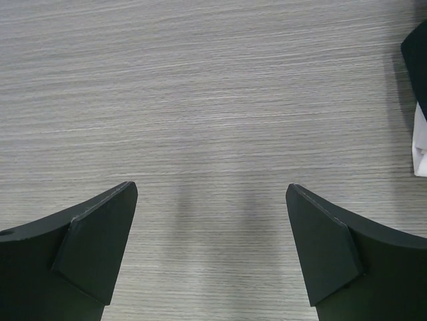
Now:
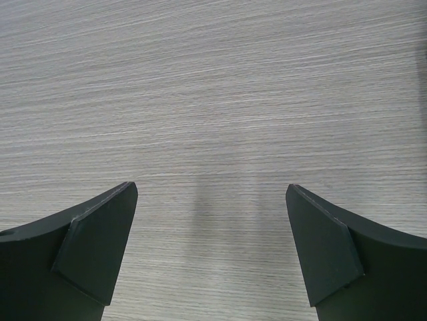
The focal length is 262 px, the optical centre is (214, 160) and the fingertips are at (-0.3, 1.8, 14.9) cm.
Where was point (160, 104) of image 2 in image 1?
[130, 99]
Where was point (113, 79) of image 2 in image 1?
[77, 71]
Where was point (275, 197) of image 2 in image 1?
[251, 197]
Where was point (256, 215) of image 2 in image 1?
[232, 215]
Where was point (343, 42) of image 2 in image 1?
[316, 42]
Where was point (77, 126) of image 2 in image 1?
[36, 121]
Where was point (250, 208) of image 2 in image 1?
[225, 209]
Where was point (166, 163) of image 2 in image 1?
[137, 162]
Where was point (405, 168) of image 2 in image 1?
[373, 167]
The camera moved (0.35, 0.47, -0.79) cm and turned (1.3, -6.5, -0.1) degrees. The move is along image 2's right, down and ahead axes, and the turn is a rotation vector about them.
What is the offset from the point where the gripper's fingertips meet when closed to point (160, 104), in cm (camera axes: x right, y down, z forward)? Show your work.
In image 1: (130, 99)
Lens distortion: small
Corrected for the turn = (130, 99) rotated by (-1.3, 6.5, 0.1) degrees = (162, 107)
Shift in y = 107 - 104 = 3 px, too small to triangulate
Depth by eye ≈ 29.6 cm
Right of the camera = (x - centre x) * depth / focal length = (160 - 214) * 29.6 / 262 = -6.1 cm
Down from the camera = (y - centre y) * depth / focal length = (104 - 160) * 29.6 / 262 = -6.3 cm
Offset = (right, down, depth) - fingertips = (-6.1, -6.3, 29.6) - (-0.3, 1.8, 14.9) = (-5.8, -8.1, 14.7) cm
If I closed now, would that point be between the fingertips? no
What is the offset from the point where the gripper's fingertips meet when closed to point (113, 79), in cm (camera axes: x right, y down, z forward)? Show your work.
In image 1: (77, 71)
Lens distortion: small
Corrected for the turn = (77, 71) rotated by (-1.3, 6.5, 0.1) degrees = (114, 82)
Shift in y = 82 - 79 = 3 px, too small to triangulate
Depth by eye ≈ 32.6 cm
Right of the camera = (x - centre x) * depth / focal length = (113 - 214) * 32.6 / 262 = -12.6 cm
Down from the camera = (y - centre y) * depth / focal length = (79 - 160) * 32.6 / 262 = -10.1 cm
Offset = (right, down, depth) - fingertips = (-12.6, -10.1, 32.6) - (-0.3, 1.8, 14.9) = (-12.3, -11.9, 17.7) cm
If I closed now, would that point be between the fingertips? no
